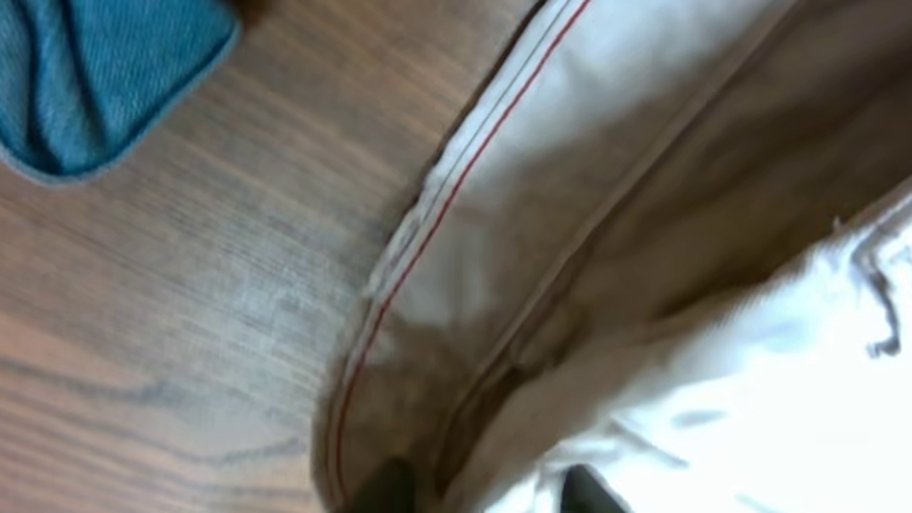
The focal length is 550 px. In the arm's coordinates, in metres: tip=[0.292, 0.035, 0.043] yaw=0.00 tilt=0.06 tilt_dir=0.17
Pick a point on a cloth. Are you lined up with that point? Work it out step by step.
Cloth: at (75, 56)
Where the gripper would land: (476, 338)
Gap right in the picture ≈ -0.064 m
Gap up in the picture ≈ 0.068 m
Picture right, in the arm's axes = (cos(yaw), sin(yaw)) = (cos(0.00), sin(0.00)) = (1.000, 0.000)
Picture up, in the arm's axes = (-sin(yaw), cos(yaw)) = (0.000, 1.000)
Move = gap right * picture right + gap up * picture up = -0.064 * (1.000, 0.000) + 0.068 * (0.000, 1.000) = (-0.064, 0.068) m
Goal = tip + move = (0.292, 0.035) + (-0.064, 0.068) = (0.228, 0.103) m
Length of the move = sqrt((-0.064)^2 + 0.068^2) = 0.093 m
Lined up (within 0.02 m)? 0.093 >= 0.02, so no
